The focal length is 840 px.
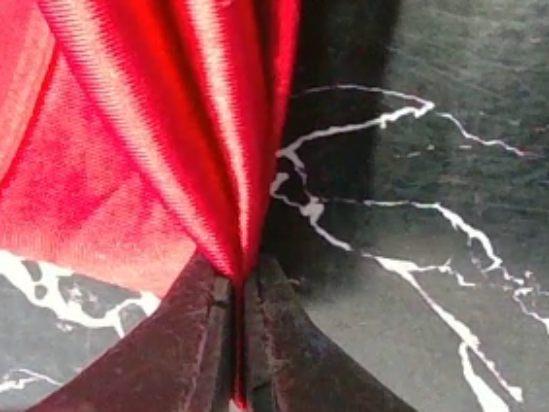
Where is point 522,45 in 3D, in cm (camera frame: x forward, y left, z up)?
(13.0, -3.8, 2.5)

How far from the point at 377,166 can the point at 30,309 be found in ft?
0.35

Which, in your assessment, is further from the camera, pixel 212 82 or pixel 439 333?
pixel 439 333

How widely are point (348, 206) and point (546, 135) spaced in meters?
0.04

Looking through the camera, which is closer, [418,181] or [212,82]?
[212,82]

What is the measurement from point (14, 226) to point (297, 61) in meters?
0.08

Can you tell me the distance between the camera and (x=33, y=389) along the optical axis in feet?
0.74

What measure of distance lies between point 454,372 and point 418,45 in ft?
0.21

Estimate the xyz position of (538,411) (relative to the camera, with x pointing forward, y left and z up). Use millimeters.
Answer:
(157, -48, -37)

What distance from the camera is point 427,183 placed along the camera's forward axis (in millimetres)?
147

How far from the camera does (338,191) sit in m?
0.16

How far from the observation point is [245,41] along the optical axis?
0.412 feet

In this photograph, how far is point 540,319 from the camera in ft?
0.49

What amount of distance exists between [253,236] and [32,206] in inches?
2.88

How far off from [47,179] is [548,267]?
10.3cm

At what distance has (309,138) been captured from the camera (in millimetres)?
154

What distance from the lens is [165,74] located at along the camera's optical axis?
0.12m

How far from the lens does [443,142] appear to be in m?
0.14

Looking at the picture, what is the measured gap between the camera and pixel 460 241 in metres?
0.15

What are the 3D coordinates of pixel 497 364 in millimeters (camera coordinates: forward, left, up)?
(156, -41, -29)
